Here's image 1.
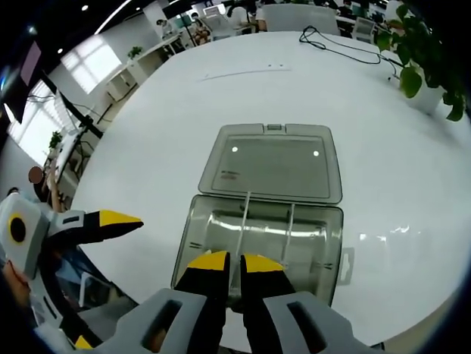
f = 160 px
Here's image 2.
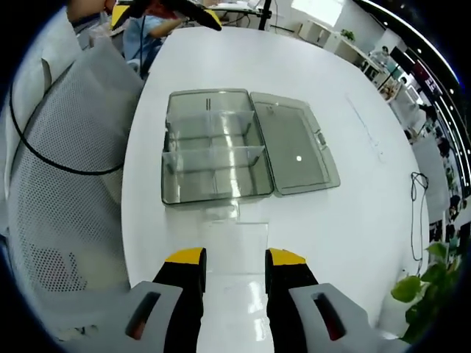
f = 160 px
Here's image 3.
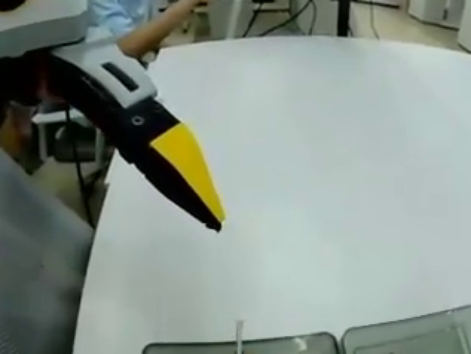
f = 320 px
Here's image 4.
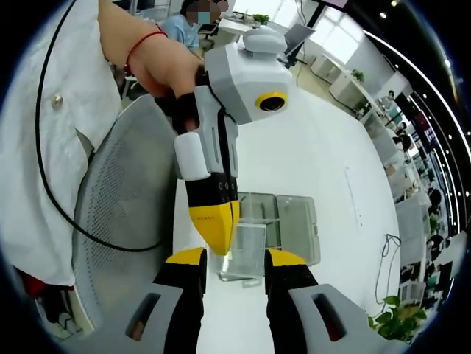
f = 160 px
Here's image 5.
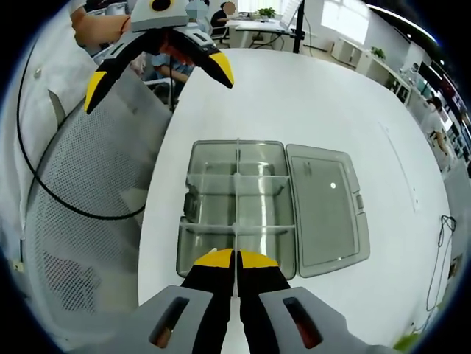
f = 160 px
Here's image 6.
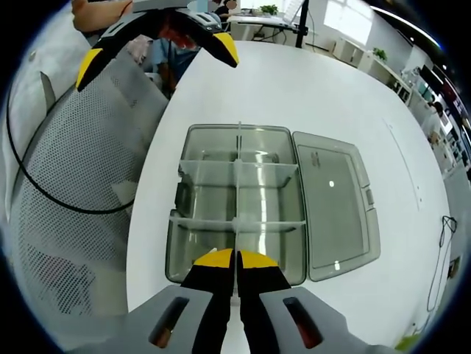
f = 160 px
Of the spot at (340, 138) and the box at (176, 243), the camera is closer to the box at (176, 243).
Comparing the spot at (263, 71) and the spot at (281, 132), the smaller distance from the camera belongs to the spot at (281, 132).
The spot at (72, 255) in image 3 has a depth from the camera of 25.5 centimetres.
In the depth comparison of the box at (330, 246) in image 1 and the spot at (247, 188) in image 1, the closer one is the box at (330, 246) in image 1.
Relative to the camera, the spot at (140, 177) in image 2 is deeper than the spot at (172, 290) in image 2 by 13.0 centimetres.
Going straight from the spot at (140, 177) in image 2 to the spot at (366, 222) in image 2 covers 38.7 centimetres.
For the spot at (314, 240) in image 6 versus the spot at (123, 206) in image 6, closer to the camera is the spot at (314, 240) in image 6.
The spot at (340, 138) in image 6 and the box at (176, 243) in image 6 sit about 28.6 centimetres from each other.
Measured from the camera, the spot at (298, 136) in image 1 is 20.5 centimetres away.
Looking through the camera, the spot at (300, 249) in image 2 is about 18.2 centimetres away.
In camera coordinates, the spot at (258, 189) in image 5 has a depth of 19.3 centimetres.
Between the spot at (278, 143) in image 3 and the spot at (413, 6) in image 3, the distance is 466.4 centimetres.
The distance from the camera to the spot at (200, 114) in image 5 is 28.1 centimetres.
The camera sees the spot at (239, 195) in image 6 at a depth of 17.6 centimetres.
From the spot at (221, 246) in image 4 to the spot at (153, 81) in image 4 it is 15.8 centimetres.
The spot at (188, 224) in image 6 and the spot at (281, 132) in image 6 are 13.6 centimetres apart.
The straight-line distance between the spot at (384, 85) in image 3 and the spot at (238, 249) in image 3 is 37.7 centimetres.
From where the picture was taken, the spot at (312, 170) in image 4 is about 43.0 centimetres away.
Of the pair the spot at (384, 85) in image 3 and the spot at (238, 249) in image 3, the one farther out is the spot at (384, 85) in image 3.
